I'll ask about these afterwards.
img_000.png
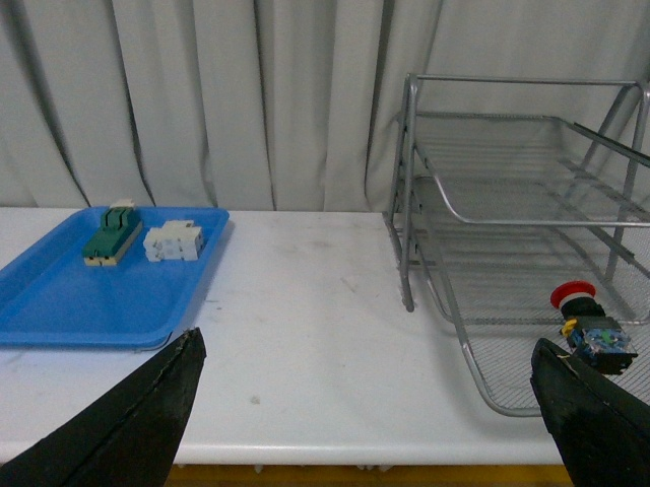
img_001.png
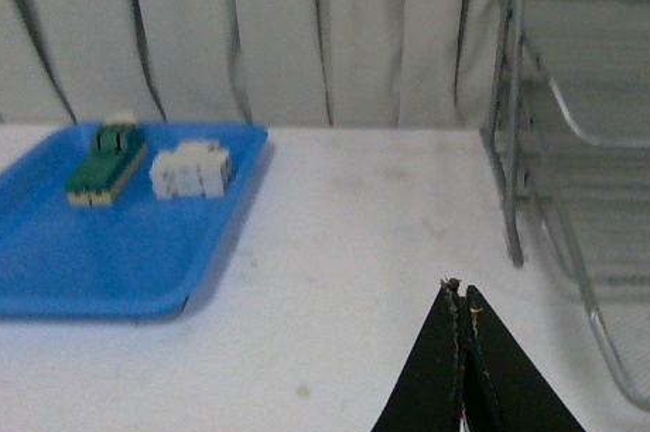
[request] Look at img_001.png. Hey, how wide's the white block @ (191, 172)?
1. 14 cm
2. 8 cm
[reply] 2.
